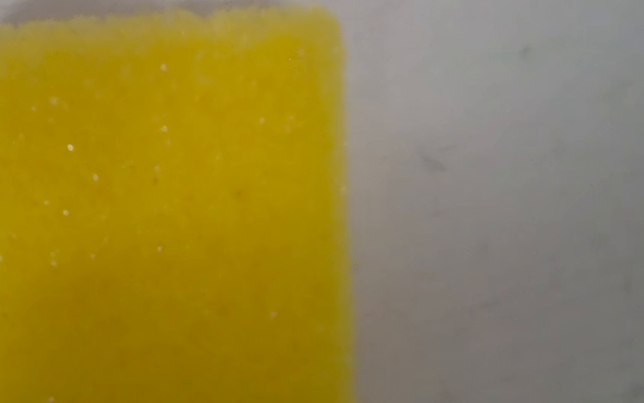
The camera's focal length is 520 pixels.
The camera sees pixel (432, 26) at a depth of eleven centimetres.
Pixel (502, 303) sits eleven centimetres from the camera.
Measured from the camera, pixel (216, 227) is eight centimetres away.
